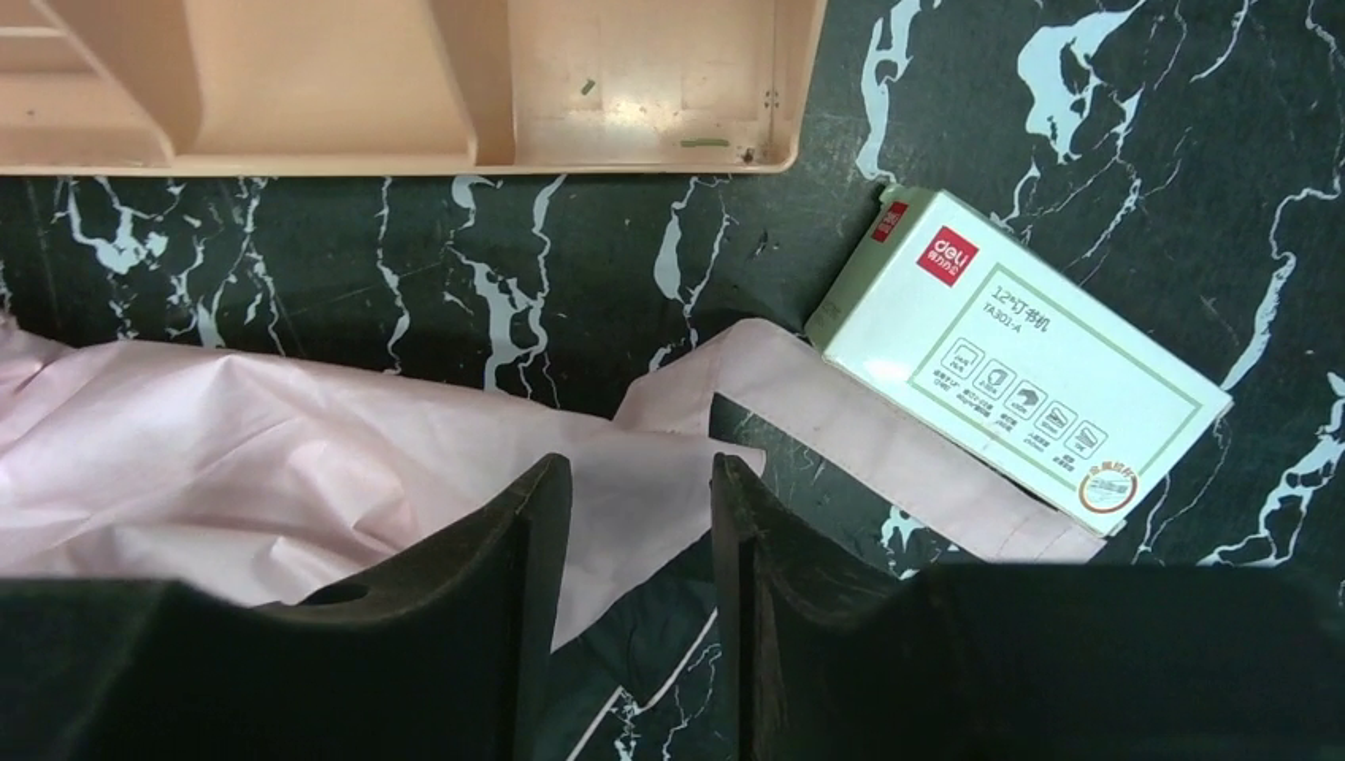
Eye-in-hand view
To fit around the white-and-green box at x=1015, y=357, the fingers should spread 6 centimetres.
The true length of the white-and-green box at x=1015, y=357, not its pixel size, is 12 centimetres.
